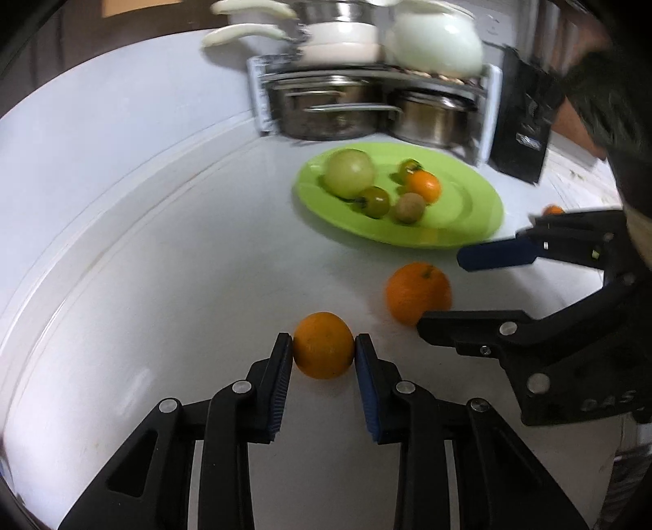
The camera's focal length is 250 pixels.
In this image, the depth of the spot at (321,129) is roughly 36.2cm.
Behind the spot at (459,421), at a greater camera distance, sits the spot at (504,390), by 5.1cm.
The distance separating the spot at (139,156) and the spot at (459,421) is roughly 40.0cm.
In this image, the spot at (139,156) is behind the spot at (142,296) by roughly 6.3cm.
